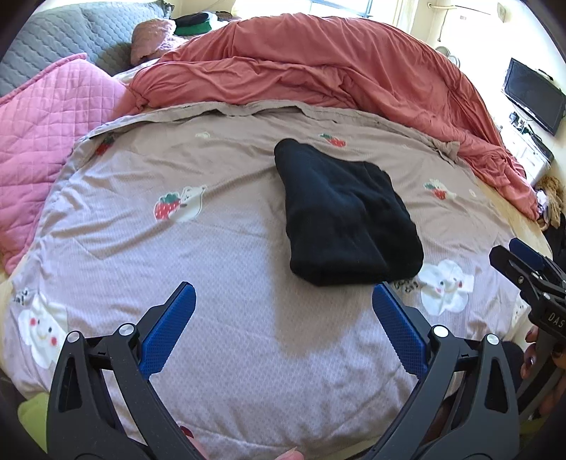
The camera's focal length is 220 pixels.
* **the point at [354, 145] z distance from camera (cm):** 49.5
* **sensor-to-point at [155, 102] distance (cm):** 52.1
* **depth to the point at [144, 184] (cm):** 33.0
* **the point at [142, 116] distance from viewpoint (cm):** 39.6
